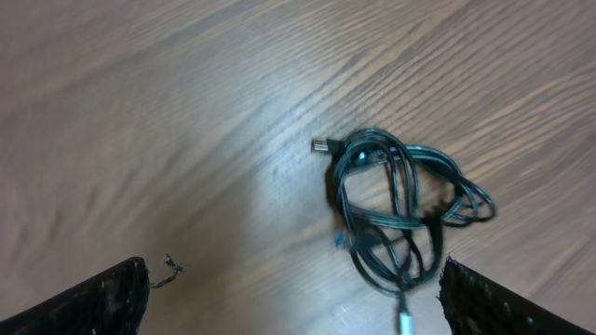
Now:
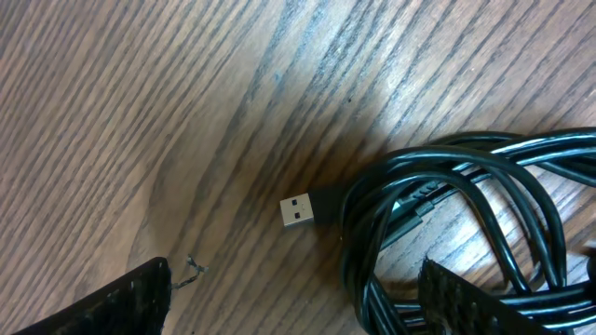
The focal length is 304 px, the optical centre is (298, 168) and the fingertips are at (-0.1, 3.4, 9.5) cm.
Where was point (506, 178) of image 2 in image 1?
[405, 161]
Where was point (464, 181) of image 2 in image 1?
[391, 155]
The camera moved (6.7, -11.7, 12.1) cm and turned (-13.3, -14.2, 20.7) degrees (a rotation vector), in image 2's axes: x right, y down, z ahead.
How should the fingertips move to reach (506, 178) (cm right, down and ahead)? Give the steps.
In image 1: (405, 161)
Lens distortion: small
Corrected for the turn = (405, 161) rotated by (13.3, 14.2, -20.7) degrees = (481, 24)
Disparity in y = 24 − 178 = -154 px
Pixels from centre = 24 − 168 = -144 px
Depth = (focal length × move down − pixels from centre × move ahead) ÷ disparity = (304 × (-11.7) − (-144) × 12.1) ÷ (-154) = (-3556.8 − (-1742.4)) ÷ (-154) = -1814.4 ÷ (-154) = 11.8 cm
Right of the camera = (x − centre x) × depth ÷ focal length = (506 − 298) × 11.8 ÷ 304 = 8.1 cm
Down from the camera = (y − centre y) × depth ÷ focal length = (178 − 168) × 11.8 ÷ 304 = 0.4 cm
From the fingertips = (right, down, depth) − fingertips = (8.1, 0.4, 11.8) − (-0.1, 3.4, 9.5) = (8.2, -3.0, 2.3) cm
Between the fingers? no
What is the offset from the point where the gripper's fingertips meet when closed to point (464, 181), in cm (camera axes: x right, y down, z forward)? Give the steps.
In image 1: (391, 155)
Lens distortion: small
Corrected for the turn = (391, 155) rotated by (13.3, 14.2, -20.7) degrees = (462, 24)
Disparity in y = 24 − 181 = -157 px
Pixels from centre = 24 − 168 = -144 px
Depth = (focal length × move down − pixels from centre × move ahead) ÷ disparity = (304 × (-11.7) − (-144) × 12.1) ÷ (-157) = (-3556.8 − (-1742.4)) ÷ (-157) = -1814.4 ÷ (-157) = 11.6 cm
Right of the camera = (x − centre x) × depth ÷ focal length = (464 − 298) × 11.6 ÷ 304 = 6.3 cm
Down from the camera = (y − centre y) × depth ÷ focal length = (181 − 168) × 11.6 ÷ 304 = 0.5 cm
From the fingertips = (right, down, depth) − fingertips = (6.3, 0.5, 11.6) − (-0.1, 3.4, 9.5) = (6.4, -2.9, 2.1) cm
Between the fingers? no
